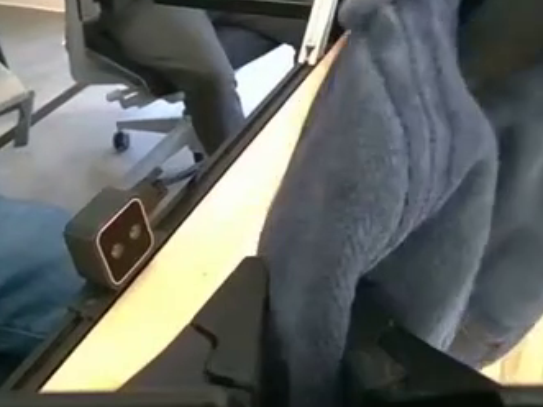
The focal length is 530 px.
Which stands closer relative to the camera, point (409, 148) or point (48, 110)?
point (409, 148)

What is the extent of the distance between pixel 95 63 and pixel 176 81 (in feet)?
0.87

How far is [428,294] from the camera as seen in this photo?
10.6 centimetres

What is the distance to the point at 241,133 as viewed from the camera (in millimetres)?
470

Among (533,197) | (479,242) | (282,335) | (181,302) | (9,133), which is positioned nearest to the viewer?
(282,335)

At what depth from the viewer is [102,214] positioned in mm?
311

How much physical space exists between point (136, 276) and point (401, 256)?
0.880 ft

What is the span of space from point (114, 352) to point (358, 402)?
26.6 centimetres

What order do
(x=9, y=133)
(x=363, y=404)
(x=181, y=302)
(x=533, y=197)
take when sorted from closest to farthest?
(x=363, y=404) → (x=533, y=197) → (x=181, y=302) → (x=9, y=133)

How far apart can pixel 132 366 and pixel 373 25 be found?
25.6 cm

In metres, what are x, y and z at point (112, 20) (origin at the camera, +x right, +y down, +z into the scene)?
(-0.399, -0.458, 1.285)

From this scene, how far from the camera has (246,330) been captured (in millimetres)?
72

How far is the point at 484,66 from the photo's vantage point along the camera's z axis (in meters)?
0.12

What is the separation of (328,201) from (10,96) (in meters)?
0.72

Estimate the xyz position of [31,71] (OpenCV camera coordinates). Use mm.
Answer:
(-1147, -632, 2434)

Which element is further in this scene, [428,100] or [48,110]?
[48,110]

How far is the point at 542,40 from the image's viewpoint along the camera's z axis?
0.12 metres

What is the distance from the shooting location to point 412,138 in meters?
0.09

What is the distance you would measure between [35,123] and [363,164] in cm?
223.7

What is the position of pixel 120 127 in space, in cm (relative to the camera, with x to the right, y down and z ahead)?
(-56.1, -28.3, 192.4)

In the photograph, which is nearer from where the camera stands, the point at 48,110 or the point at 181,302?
the point at 181,302

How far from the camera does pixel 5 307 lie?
62.3 cm

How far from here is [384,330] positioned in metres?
0.07
